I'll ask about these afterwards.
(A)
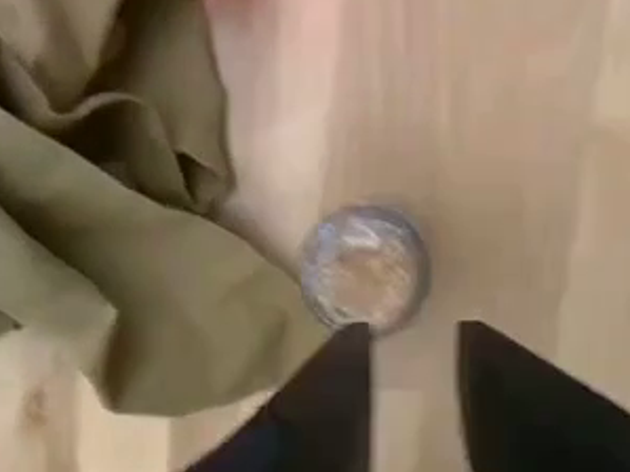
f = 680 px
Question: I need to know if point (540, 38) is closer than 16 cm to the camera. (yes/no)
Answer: no

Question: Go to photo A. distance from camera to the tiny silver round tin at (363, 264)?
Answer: 19.1 cm

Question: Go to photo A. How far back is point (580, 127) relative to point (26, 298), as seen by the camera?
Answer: 4.6 cm

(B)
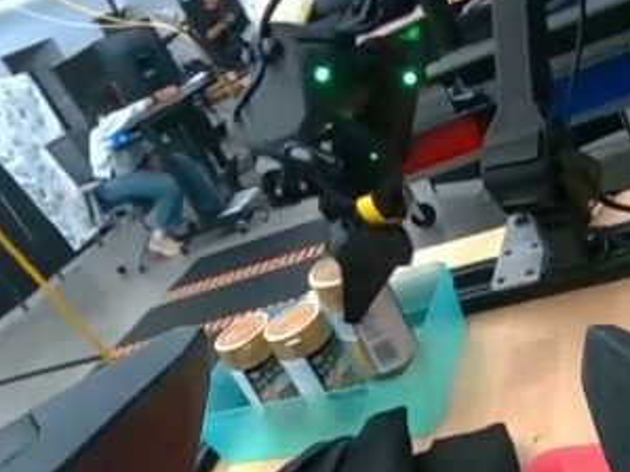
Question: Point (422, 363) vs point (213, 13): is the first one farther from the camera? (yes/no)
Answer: no

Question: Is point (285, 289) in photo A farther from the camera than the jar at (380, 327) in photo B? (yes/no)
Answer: no

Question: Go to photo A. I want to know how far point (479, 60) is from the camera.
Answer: 23.9 cm

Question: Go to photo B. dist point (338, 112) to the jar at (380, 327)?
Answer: 19.4 cm

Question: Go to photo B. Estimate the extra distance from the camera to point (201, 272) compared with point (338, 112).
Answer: 374.6 cm

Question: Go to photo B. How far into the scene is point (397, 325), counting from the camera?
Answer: 56.7 cm

